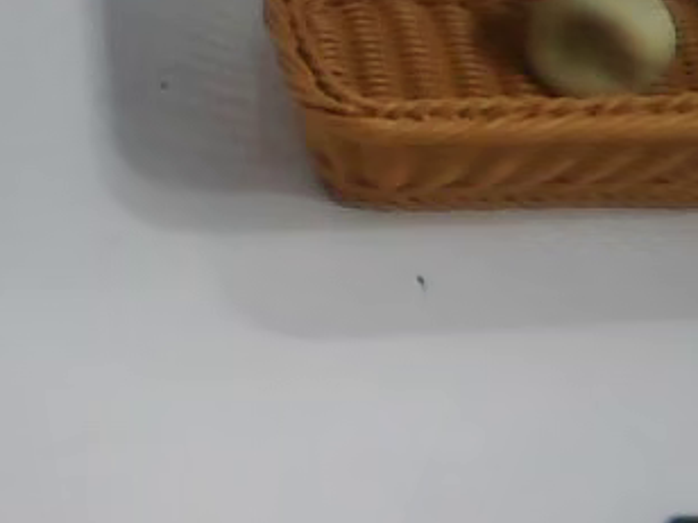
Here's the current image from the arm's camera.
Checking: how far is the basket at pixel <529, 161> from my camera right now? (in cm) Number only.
41.0
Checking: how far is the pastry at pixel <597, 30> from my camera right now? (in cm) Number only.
47.3
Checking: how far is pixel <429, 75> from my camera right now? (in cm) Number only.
49.3
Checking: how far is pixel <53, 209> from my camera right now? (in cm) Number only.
42.0
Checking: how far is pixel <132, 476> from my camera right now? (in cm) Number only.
35.7
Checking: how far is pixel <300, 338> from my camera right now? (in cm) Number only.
40.4
